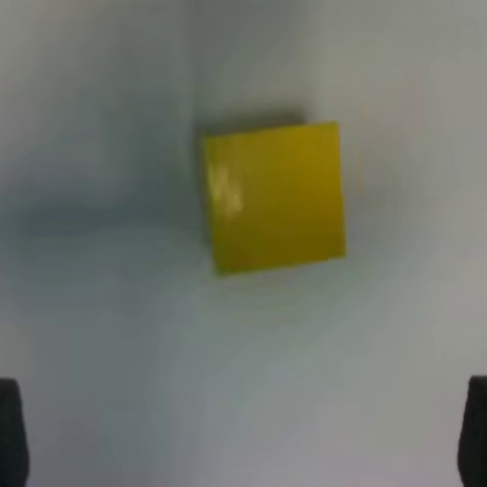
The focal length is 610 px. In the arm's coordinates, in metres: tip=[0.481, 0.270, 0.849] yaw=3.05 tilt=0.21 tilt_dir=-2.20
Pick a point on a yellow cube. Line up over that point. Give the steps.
Yellow cube: pixel (275, 196)
Where the gripper would land: (216, 278)
Gap right in the picture ≈ 0.016 m
Gap up in the picture ≈ 0.032 m
Picture right, in the arm's axes = (cos(yaw), sin(yaw)) = (cos(3.05), sin(3.05)) = (-0.996, 0.091)
Picture up, in the arm's axes = (-sin(yaw), cos(yaw)) = (-0.091, -0.996)
Move = gap right · picture right + gap up · picture up = 0.016 · (-0.996, 0.091) + 0.032 · (-0.091, -0.996) = (-0.019, -0.030) m
Goal = tip + move = (0.481, 0.270) + (-0.019, -0.030) = (0.462, 0.240) m
Length of the move = √((-0.019)² + (-0.030)²) = 0.036 m
Lined up to begin with (within 0.02 m)? 0.036 ≥ 0.02, so no
